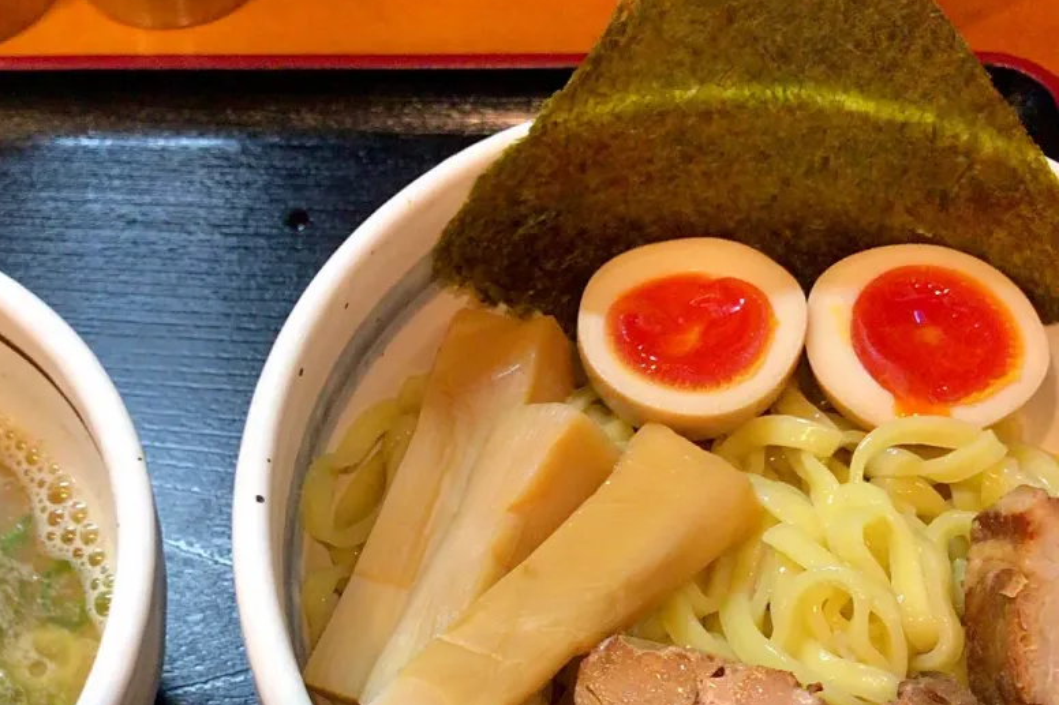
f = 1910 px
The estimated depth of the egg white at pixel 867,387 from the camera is 434 mm.
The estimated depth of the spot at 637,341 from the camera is 435 mm.
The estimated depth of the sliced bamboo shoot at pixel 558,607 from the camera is 384 mm.
